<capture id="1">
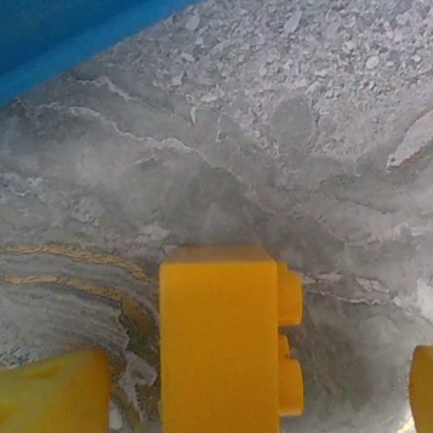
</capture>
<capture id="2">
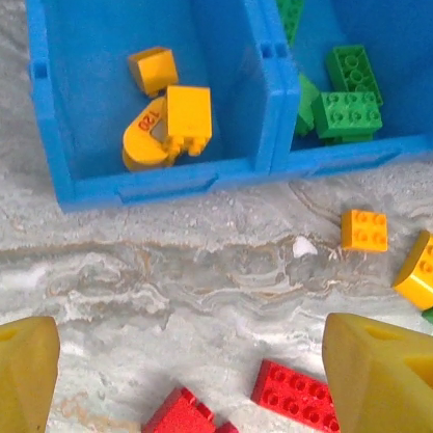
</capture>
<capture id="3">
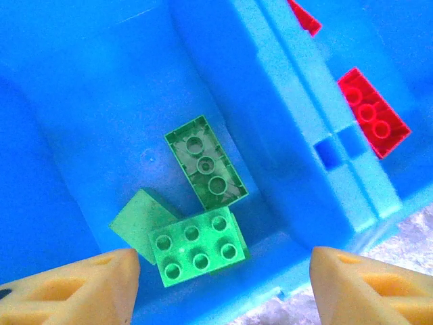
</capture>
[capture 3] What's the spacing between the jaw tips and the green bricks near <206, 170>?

about 10.0 cm

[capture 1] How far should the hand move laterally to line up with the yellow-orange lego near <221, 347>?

left by 0.6 cm

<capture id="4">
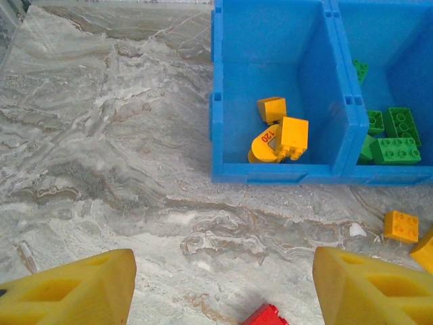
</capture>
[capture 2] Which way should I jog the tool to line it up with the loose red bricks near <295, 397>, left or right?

right

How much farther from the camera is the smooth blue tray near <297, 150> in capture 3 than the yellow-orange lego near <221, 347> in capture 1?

3.2 cm

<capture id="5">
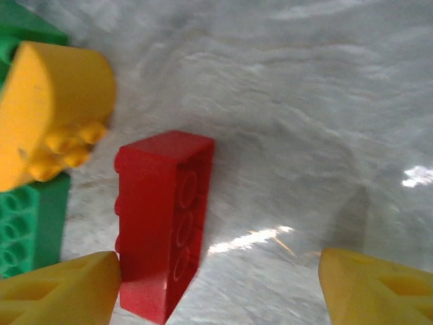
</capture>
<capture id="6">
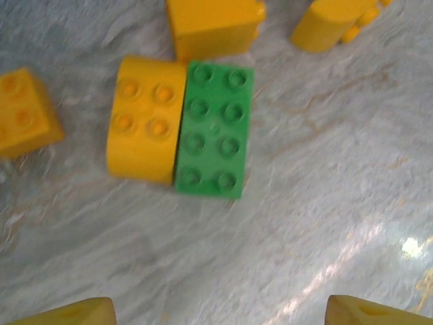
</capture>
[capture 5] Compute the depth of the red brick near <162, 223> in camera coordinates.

about 8.2 cm

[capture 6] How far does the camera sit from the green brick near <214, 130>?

about 14.9 cm

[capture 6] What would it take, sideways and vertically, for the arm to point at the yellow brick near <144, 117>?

left by 3.5 cm, up by 4.0 cm

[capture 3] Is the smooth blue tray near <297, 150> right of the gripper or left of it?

right

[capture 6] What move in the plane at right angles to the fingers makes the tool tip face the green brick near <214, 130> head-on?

left by 0.2 cm, up by 3.4 cm

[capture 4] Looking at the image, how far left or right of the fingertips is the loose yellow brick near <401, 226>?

right by 22.2 cm

